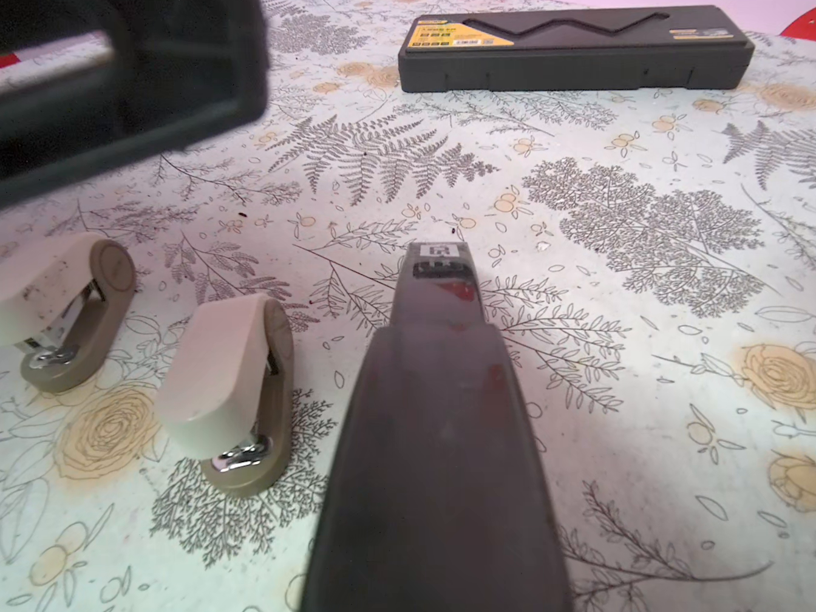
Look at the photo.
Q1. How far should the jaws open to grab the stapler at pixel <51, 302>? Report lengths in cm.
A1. 6.2 cm

